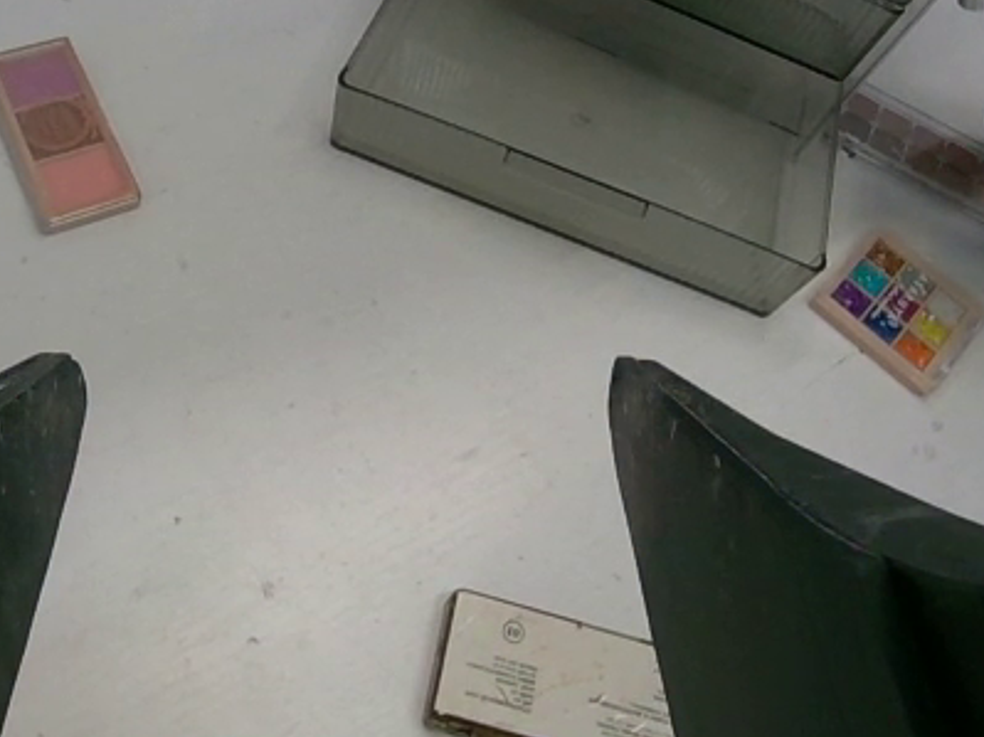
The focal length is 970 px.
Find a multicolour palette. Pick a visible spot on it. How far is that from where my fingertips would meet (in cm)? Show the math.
Where the fingertips would meet: pixel (340, 379), depth ≈ 14.9 cm
Multicolour palette: pixel (898, 311), depth ≈ 48.9 cm
Ahead = object depth - fingertip depth = 48.9 - 14.9 = 34.0 cm
Right of the fingertips ≈ 27.1 cm
Down from the fingertips ≈ 0.4 cm
Distance = √(ahead² + right² + down²) = √(34.0² + 27.1² + 0.4²) = 43.5 cm
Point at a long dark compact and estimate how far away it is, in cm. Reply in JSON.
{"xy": [556, 688], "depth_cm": 36.1}
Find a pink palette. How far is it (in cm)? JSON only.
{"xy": [57, 131], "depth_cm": 46.2}
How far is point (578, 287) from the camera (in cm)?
47.2
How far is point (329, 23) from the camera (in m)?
0.537
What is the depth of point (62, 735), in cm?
33.7
